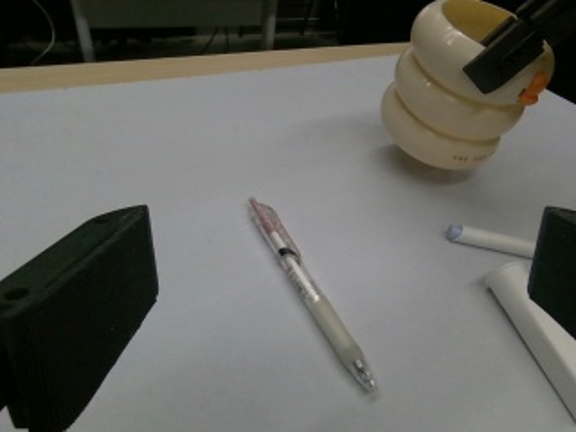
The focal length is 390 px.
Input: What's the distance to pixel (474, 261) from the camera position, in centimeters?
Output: Somewhere near 26.8 centimeters.
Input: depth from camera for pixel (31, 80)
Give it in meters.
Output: Maybe 0.405 meters.
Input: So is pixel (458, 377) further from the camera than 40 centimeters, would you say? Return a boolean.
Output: false
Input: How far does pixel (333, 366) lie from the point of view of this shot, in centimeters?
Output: Roughly 20.1 centimeters from the viewpoint.
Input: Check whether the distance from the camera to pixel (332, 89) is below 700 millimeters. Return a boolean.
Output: true
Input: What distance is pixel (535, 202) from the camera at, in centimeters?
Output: Close to 33.2 centimeters.
